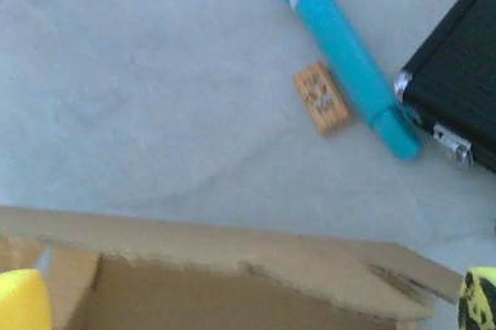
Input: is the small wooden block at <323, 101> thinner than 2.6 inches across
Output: yep
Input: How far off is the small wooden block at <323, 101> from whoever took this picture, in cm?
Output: approx. 41.2 centimetres
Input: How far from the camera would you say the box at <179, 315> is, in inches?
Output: approx. 16.0 inches
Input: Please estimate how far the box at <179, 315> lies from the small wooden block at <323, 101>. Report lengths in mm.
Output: approx. 210 millimetres
